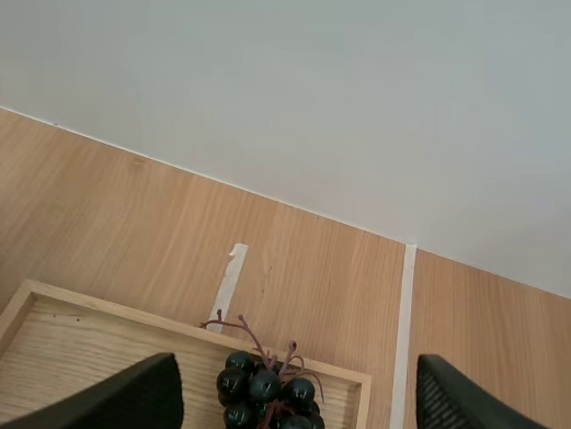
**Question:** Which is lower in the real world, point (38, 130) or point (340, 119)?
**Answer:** Point (38, 130) is lower.

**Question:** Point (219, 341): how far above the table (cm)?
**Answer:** Its height is 2.5 centimeters.

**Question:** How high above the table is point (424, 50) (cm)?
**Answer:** It's 19.8 centimeters up.

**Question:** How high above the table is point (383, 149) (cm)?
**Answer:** Its height is 11.0 centimeters.

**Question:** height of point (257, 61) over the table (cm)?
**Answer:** Its height is 14.4 centimeters.

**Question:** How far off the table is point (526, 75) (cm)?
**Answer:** Its height is 21.0 centimeters.

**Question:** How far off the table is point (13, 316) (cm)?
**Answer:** Its height is 2.4 centimeters.

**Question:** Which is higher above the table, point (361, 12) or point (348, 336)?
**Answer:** Point (361, 12) is higher.

